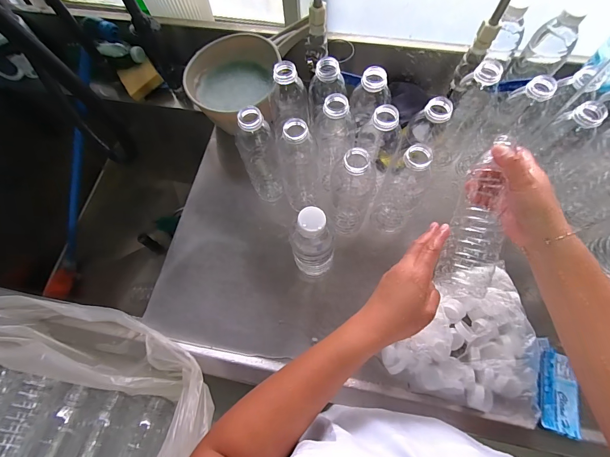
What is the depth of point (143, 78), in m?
0.678
